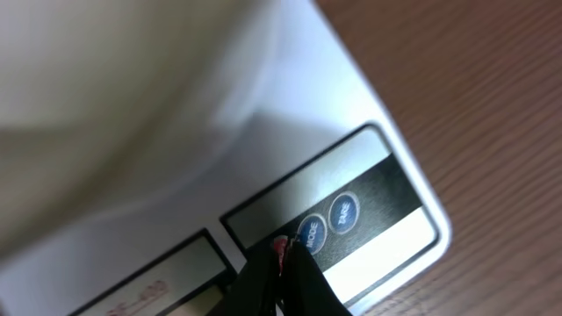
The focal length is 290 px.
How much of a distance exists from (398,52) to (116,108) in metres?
0.126

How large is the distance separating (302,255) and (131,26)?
117 mm

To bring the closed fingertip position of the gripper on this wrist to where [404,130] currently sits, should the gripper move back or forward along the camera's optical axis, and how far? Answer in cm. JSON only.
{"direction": "forward", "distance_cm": 3.2}

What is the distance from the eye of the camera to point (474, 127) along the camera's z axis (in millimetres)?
129

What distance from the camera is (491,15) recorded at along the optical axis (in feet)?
0.437

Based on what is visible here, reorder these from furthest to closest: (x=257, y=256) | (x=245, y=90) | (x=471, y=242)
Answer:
(x=471, y=242) → (x=245, y=90) → (x=257, y=256)

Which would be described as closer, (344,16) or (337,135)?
(337,135)

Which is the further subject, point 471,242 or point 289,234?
point 471,242

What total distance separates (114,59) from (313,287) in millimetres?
120

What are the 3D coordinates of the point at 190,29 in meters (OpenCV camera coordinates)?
(-0.039, -0.054, 0.120)

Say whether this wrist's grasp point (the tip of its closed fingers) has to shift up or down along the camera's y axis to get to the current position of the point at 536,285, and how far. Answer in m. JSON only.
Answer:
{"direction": "down", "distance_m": 0.023}

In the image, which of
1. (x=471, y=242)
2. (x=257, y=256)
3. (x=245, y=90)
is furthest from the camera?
(x=471, y=242)

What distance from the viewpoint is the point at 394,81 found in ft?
0.423

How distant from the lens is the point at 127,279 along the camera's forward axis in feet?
0.324

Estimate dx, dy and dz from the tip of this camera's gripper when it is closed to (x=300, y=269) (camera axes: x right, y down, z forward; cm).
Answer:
(0.5, -0.5, -2.2)

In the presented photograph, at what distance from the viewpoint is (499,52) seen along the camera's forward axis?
0.433 ft

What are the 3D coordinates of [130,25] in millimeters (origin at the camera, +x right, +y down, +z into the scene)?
(-66, -58, 122)

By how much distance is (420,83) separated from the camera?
0.425 ft

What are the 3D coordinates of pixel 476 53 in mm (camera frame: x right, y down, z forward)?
(90, -49, 131)

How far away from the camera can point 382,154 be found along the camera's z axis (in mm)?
106

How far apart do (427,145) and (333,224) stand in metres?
0.060

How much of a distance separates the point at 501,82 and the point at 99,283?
0.186 metres

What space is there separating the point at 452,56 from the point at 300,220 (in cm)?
10.4

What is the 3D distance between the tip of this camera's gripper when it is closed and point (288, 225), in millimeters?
13

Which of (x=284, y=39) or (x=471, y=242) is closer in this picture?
(x=284, y=39)

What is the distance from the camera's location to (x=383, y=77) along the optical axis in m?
0.129

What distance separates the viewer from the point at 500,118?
0.130 meters
